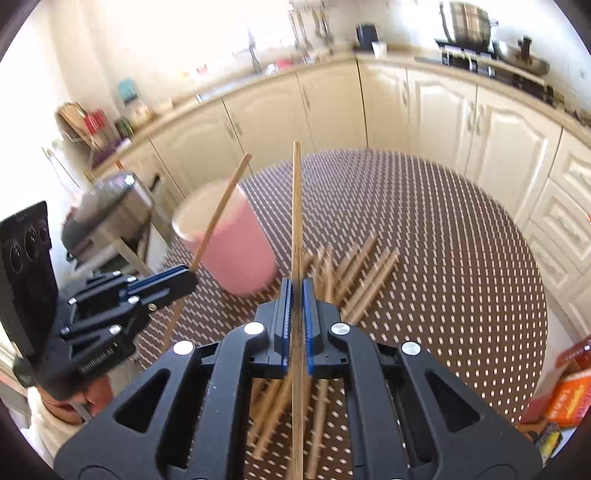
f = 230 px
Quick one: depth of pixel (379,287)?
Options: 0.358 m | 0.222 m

0.222 m

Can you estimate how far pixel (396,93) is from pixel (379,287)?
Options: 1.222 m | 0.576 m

1.222 m

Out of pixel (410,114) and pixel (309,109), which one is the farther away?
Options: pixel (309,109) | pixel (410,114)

pixel (309,109)

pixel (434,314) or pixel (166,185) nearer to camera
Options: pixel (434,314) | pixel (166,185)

pixel (434,314)

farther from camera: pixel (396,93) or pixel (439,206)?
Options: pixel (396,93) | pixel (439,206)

pixel (396,93)

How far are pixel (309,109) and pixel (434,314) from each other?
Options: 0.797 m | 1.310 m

1.310 m

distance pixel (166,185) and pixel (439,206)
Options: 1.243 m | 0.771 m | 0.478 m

1.243 m

